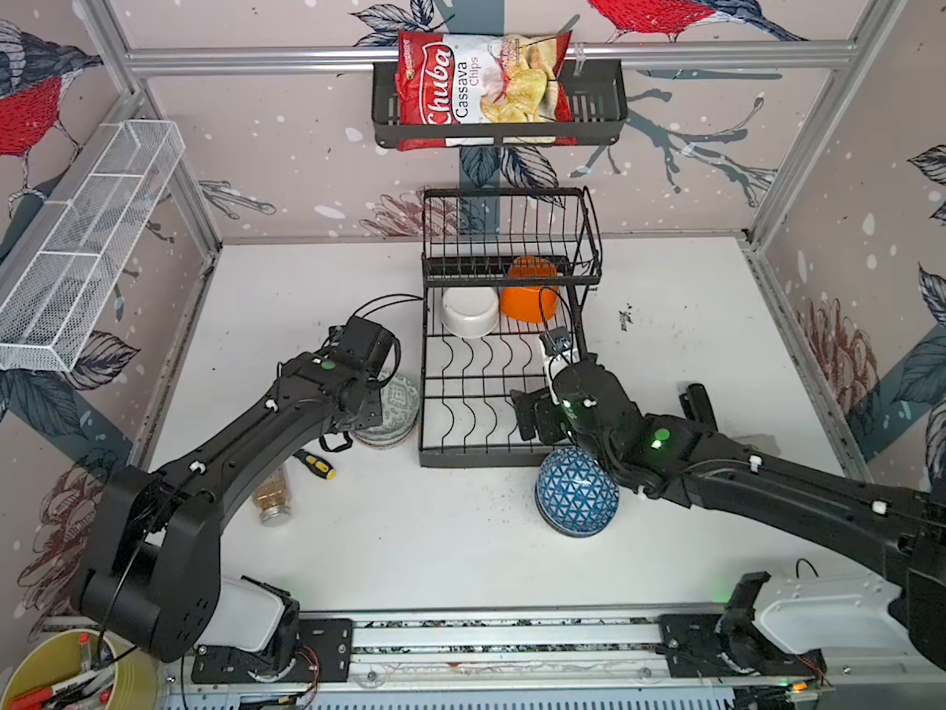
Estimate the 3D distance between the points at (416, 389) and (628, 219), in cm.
64.7
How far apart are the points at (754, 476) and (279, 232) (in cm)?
103.4
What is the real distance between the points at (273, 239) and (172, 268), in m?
0.21
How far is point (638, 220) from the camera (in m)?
1.26
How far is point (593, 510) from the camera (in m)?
0.82
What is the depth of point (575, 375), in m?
0.63
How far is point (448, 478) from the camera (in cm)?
90.4
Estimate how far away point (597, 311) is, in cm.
111.8
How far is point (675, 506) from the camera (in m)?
0.58
